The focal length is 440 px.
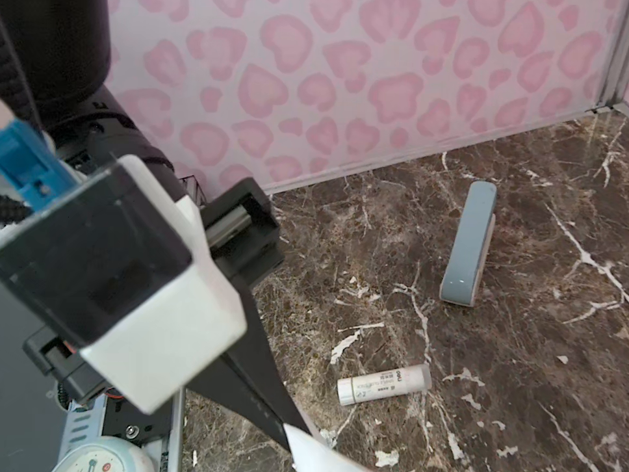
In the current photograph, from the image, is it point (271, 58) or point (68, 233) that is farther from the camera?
point (271, 58)

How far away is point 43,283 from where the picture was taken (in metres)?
0.094

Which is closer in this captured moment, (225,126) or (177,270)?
(177,270)

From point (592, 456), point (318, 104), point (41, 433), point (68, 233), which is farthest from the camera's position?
point (318, 104)

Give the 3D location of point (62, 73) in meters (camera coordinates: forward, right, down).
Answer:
(0.165, -0.082, -0.049)

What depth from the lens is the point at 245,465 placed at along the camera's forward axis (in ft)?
1.416

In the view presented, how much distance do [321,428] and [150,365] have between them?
0.374 m

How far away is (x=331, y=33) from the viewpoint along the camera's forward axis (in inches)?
25.53

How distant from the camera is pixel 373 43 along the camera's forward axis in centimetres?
66.2

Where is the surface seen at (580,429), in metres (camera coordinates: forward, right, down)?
(0.375, 0.258, 0.175)

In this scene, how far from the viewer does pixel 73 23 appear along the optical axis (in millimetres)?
154

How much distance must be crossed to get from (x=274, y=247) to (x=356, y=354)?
11.57 inches

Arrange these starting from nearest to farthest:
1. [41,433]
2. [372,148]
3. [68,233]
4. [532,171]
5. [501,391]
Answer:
1. [68,233]
2. [501,391]
3. [41,433]
4. [532,171]
5. [372,148]

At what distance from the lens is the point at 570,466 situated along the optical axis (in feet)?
1.168

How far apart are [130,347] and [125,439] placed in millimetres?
440

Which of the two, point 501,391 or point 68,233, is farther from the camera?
point 501,391

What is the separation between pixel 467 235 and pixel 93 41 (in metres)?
0.416

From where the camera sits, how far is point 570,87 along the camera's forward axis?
73.2cm

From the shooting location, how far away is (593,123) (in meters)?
0.663

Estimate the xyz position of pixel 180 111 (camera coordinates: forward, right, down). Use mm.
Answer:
(699, -188, -166)

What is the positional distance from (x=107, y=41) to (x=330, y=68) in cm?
53.8

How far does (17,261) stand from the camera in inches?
3.62

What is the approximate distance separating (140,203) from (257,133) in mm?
652
